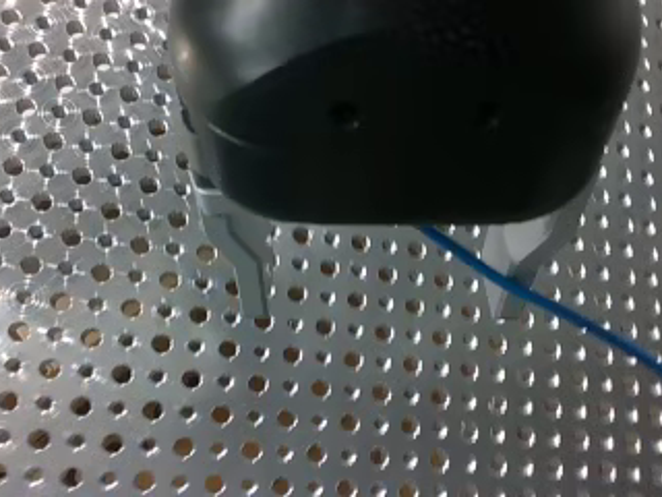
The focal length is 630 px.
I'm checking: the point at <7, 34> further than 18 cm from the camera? yes
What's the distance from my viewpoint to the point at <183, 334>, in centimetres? 27.3 cm
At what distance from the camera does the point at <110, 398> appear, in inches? 10.3 in
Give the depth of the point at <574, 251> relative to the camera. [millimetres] 321 mm
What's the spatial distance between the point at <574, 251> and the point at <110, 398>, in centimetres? 23.2 cm
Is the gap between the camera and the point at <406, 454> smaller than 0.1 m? no
